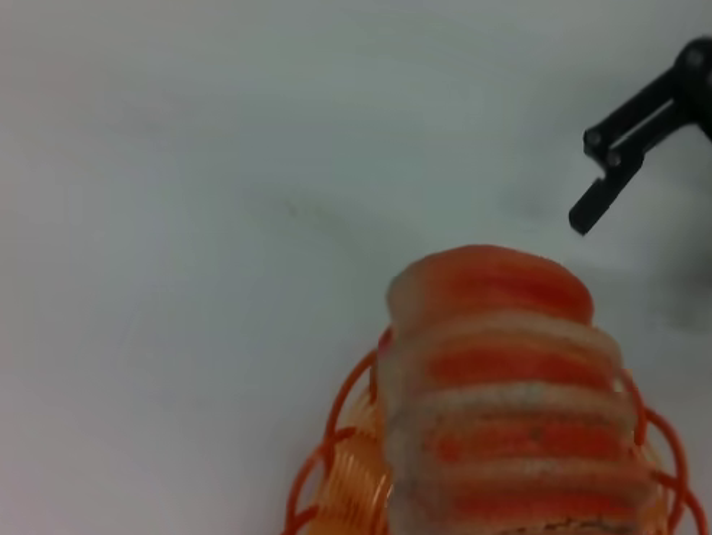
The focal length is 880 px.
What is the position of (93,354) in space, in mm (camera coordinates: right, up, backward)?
(-102, -34, -339)

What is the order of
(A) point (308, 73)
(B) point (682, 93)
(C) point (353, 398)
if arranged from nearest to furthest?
(B) point (682, 93) → (C) point (353, 398) → (A) point (308, 73)

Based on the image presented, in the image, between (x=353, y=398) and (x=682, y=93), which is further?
(x=353, y=398)

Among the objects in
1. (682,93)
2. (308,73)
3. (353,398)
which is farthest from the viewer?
(308,73)

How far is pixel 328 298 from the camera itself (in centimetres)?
35.4

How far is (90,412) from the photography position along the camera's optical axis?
32.8cm

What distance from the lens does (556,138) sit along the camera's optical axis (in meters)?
0.397

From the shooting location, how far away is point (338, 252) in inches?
14.35

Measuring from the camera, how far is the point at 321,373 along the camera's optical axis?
1.114ft

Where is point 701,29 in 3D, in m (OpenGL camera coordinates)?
(0.164, 0.114, -0.430)

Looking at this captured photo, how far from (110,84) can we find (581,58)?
0.721 feet

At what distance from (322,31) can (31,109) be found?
14.0 centimetres

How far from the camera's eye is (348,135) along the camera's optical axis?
39.3 centimetres

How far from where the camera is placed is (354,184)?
0.380 metres

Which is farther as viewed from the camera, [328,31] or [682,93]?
[328,31]

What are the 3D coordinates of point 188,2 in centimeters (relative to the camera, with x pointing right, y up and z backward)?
(-8.2, 13.0, -42.7)

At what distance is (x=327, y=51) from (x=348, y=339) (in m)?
0.148

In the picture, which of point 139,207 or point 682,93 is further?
point 139,207

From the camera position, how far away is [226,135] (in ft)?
1.281

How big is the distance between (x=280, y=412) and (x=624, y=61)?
0.233 metres

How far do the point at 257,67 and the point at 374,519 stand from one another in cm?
22.2

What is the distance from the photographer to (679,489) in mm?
327

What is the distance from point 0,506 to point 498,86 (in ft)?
0.898
